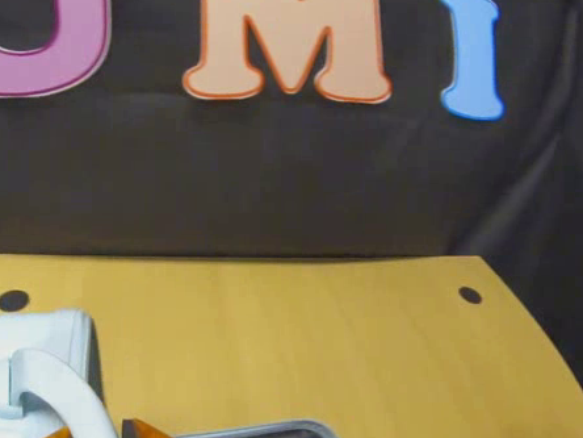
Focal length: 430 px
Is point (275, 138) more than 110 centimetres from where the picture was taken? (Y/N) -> N
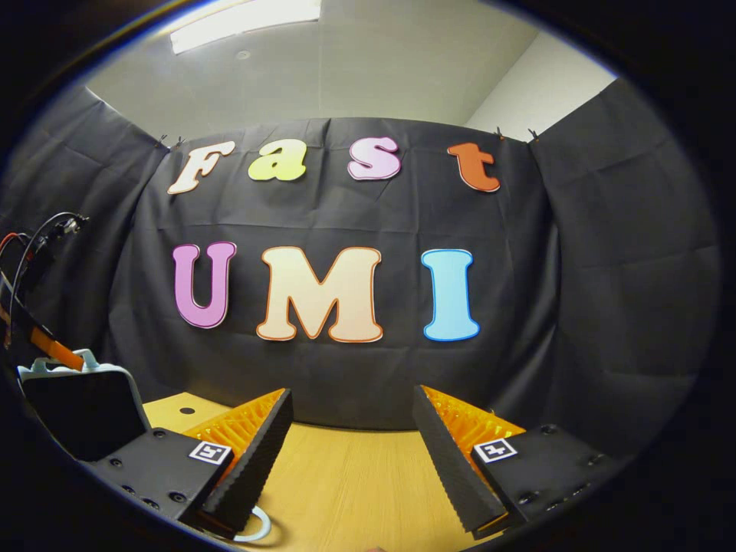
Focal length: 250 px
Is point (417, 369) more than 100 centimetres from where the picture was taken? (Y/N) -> N
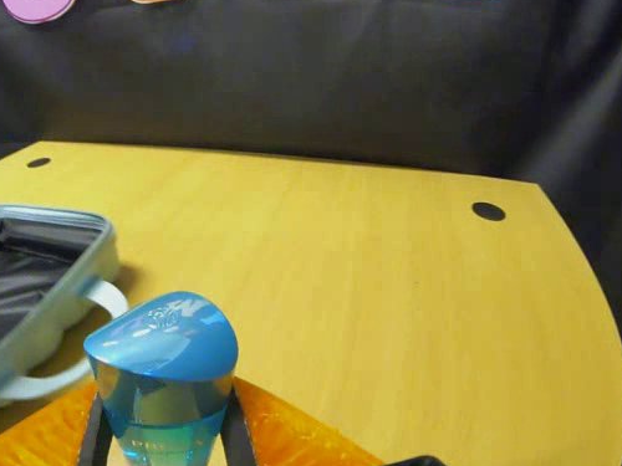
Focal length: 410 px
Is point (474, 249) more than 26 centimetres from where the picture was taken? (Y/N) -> Y
